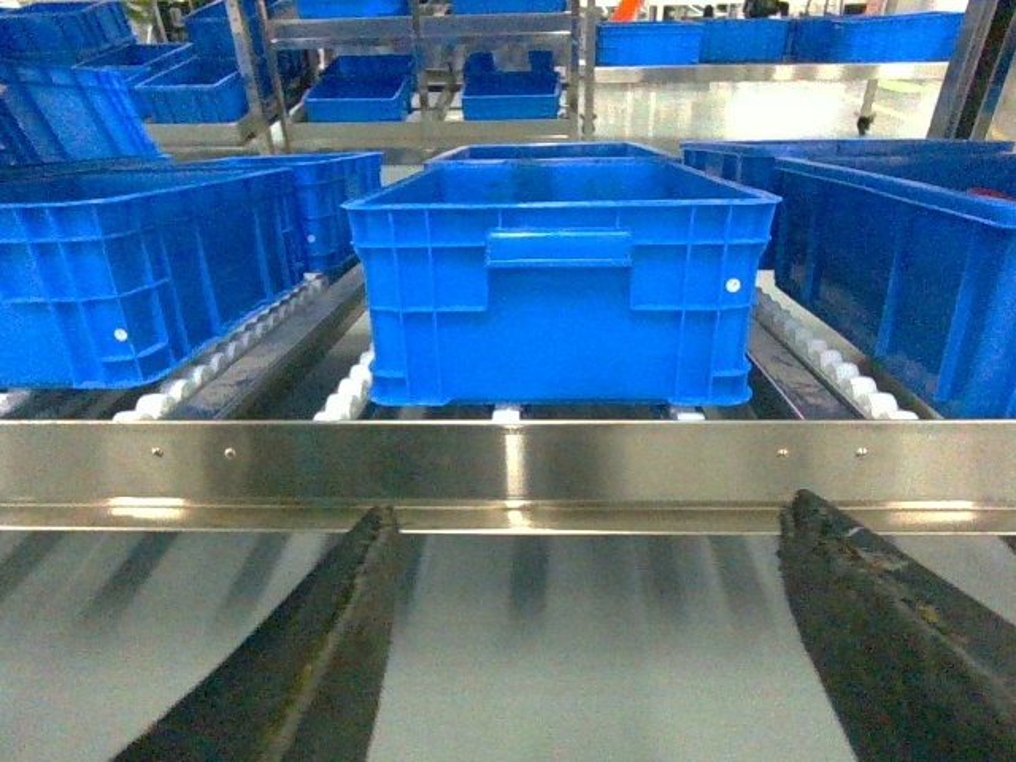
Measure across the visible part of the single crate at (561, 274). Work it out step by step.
Actual size: about 29.1 cm
Edges: (365, 274), (756, 274)
Apparent size = 756 - 365 = 391 px
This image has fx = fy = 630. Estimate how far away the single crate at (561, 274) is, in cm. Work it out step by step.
Distance = focal length * actual size / apparent size = 630 * 29.1 / 391 = 46.9 cm
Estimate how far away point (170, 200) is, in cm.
58.4
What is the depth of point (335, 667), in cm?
7.4
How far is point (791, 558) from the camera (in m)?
0.082
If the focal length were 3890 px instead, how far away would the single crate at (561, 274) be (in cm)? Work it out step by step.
Distance = focal length * actual size / apparent size = 3890 * 29.1 / 391 = 289.5 cm
